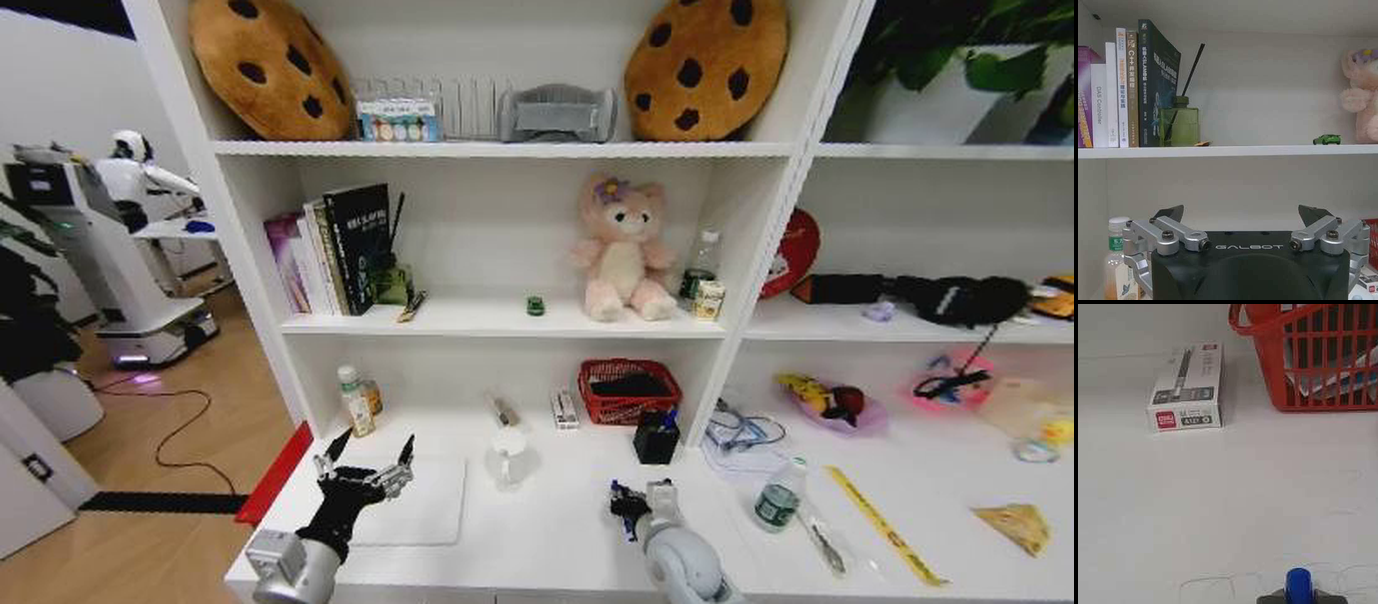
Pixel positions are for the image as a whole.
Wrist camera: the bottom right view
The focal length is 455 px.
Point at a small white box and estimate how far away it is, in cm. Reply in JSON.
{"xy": [1188, 389], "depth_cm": 38.5}
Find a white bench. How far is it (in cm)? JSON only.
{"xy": [1086, 601], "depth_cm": 23.6}
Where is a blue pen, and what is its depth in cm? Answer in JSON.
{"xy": [1298, 597], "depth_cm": 19.9}
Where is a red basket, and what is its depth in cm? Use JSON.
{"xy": [1341, 330], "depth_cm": 32.7}
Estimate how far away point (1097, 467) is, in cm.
33.8
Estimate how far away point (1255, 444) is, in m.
0.35
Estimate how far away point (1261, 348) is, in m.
0.35
